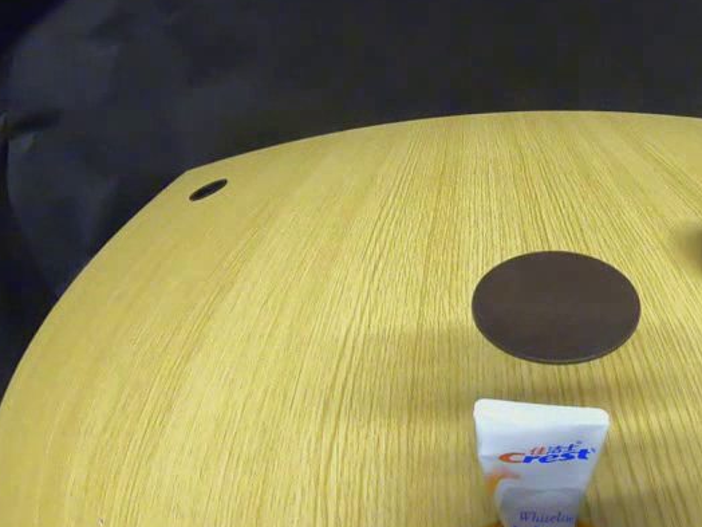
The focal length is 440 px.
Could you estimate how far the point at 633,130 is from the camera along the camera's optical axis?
36.6 centimetres

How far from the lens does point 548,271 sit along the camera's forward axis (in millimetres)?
219

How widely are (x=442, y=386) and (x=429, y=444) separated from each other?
0.032 metres

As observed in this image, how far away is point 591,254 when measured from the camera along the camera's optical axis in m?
0.225

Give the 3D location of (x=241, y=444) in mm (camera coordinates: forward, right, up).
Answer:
(189, -60, -91)

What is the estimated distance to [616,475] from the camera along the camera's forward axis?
11.6 centimetres

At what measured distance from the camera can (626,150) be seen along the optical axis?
0.330 meters

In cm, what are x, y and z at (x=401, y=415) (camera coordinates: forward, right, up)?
(17.5, 1.9, -7.3)

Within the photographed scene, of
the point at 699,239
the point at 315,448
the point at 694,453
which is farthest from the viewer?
the point at 699,239

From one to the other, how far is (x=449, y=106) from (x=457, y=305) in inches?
13.83

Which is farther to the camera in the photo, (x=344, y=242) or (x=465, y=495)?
(x=344, y=242)

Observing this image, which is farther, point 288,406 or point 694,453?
point 288,406

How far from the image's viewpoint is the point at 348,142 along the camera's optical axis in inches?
18.28

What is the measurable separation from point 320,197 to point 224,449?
0.240 m

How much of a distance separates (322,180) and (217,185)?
0.152 meters

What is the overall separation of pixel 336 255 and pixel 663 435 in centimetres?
22.6

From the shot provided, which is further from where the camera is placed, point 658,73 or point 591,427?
point 658,73

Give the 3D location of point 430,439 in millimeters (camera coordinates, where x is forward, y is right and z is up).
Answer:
(160, 29, -81)

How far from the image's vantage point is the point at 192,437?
7.96 inches

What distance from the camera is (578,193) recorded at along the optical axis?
0.932ft

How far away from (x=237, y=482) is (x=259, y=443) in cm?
2.4

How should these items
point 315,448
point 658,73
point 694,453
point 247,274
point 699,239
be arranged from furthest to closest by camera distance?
point 658,73
point 247,274
point 699,239
point 315,448
point 694,453

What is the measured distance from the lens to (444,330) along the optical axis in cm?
20.7
